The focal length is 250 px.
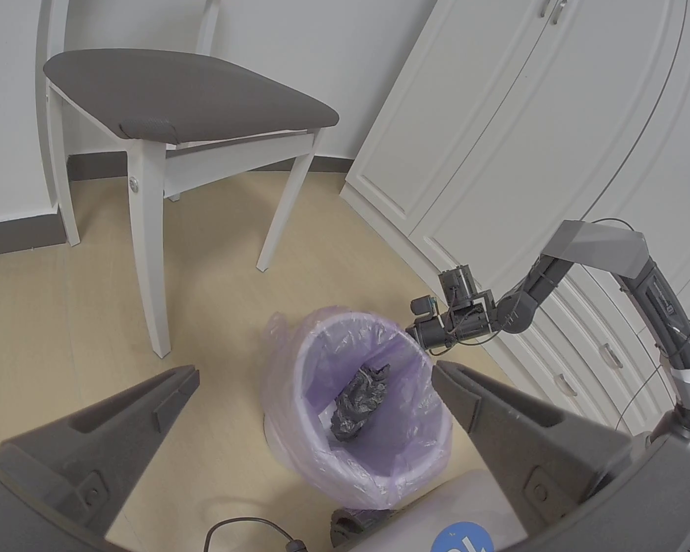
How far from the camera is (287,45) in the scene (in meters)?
0.629

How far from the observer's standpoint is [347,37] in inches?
28.55

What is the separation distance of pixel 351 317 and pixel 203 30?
678 millimetres

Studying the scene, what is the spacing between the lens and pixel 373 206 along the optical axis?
1.064 m

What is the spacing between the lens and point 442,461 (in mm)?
278

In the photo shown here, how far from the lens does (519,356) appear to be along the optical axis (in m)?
0.802

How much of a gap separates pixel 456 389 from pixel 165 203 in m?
0.839

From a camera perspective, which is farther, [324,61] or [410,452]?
[324,61]

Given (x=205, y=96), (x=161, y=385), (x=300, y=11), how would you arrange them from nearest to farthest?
(x=161, y=385) → (x=205, y=96) → (x=300, y=11)

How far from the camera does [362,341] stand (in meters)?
0.385

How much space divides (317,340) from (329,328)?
2.5cm

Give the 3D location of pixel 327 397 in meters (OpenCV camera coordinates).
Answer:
(-0.024, 0.193, 0.390)

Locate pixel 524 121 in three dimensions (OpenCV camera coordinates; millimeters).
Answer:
(562, -440, 605)

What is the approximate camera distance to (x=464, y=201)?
2.665 ft

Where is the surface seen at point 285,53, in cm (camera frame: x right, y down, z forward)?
(-18.0, -74.9, 65.0)

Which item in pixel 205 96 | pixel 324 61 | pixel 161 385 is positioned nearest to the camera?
pixel 161 385

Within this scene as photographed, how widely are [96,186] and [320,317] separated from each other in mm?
797

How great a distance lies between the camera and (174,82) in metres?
0.189

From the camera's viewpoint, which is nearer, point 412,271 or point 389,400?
point 389,400

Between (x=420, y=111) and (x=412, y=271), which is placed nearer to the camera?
(x=420, y=111)

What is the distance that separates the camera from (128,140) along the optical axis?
13.8cm

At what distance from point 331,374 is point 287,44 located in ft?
3.151

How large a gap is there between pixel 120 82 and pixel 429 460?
52.7cm
